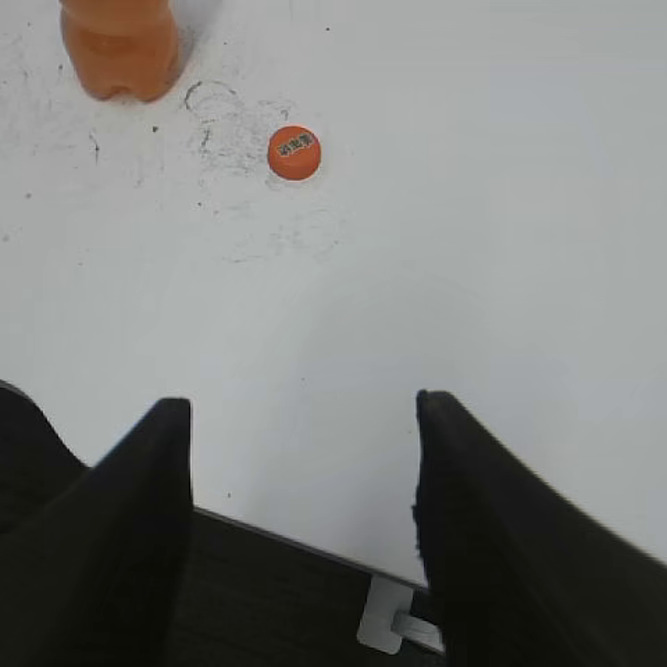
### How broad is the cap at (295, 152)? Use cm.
I'd estimate 3 cm.

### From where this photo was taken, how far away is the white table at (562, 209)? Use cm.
Its depth is about 38 cm.

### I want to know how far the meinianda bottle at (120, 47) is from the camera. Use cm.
It's about 35 cm away.

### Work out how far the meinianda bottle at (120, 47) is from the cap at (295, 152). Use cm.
Estimated: 10 cm.

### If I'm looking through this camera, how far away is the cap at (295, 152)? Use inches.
The depth is 14 in.

